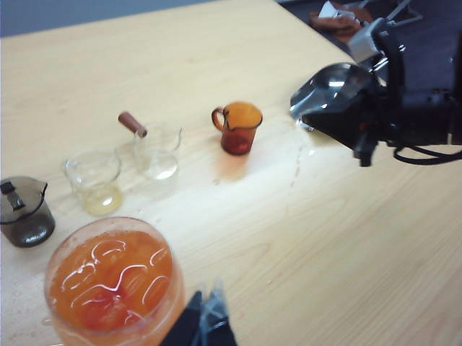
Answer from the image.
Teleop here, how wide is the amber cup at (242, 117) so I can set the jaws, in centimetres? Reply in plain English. For the amber cup at (242, 117), the width is 6.2 cm.
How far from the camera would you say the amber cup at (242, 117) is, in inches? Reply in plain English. The z-distance from the camera to the amber cup at (242, 117) is 19.2 in.
